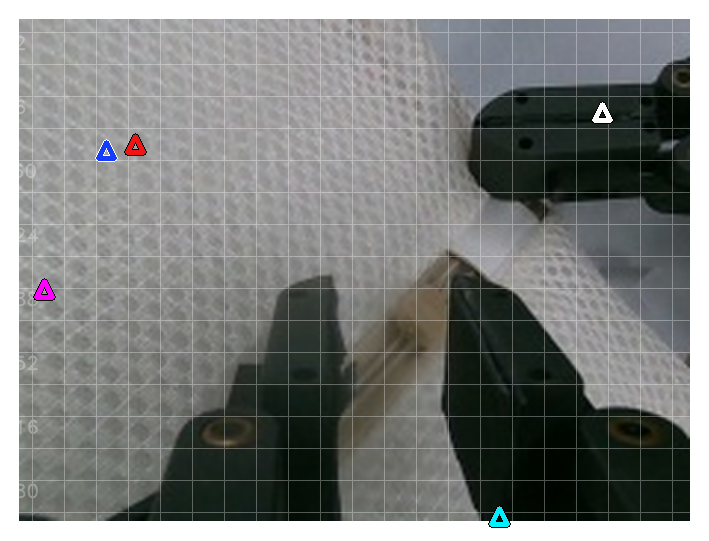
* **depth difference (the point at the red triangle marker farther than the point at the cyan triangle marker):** 54 millimeters
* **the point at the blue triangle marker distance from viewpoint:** 125 millimeters
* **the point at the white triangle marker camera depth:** 159 millimeters
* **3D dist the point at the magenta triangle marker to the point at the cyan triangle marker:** 84 millimeters
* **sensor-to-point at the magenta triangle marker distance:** 111 millimeters
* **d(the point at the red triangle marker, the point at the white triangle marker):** 110 millimeters
